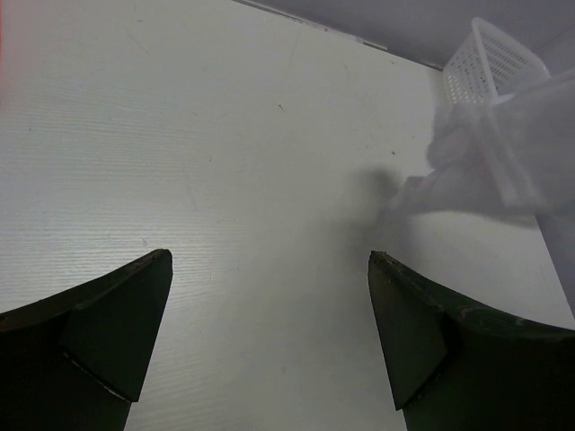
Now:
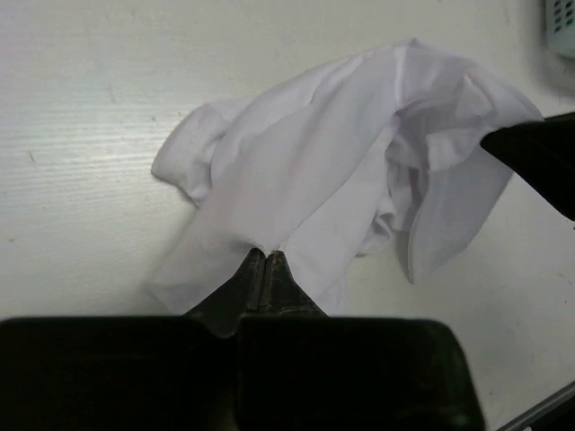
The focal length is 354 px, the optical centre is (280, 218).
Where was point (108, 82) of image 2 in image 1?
[193, 199]
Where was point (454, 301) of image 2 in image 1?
hidden
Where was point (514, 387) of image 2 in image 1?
out of view
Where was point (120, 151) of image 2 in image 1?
[198, 241]
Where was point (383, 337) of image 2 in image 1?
on the gripper
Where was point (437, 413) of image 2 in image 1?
on the gripper
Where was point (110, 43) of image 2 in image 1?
[196, 177]
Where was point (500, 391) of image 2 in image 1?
out of view
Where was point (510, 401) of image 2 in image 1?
out of view
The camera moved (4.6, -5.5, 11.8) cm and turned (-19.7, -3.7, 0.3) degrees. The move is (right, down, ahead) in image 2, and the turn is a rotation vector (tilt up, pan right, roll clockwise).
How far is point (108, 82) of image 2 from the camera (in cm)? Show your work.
Match in image 1: (193, 199)
Lens distortion: small
Corrected for the turn = (193, 199) rotated by (19.7, 3.7, -0.3) degrees = (211, 71)
Disparity in x = 211 - 108 = 103 px
Pixels from centre = 211 - 280 = -69 px
Depth = (focal length * move right - pixels from centre * move ahead) / disparity = (354 * 4.6 - (-69) * 11.8) / 103 = (1628.4 - (-814.2)) / 103 = 2442.6 / 103 = 23.7 cm
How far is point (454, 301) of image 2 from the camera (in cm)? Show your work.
Match in image 1: hidden, so can't triangulate
Depth: about 36.8 cm
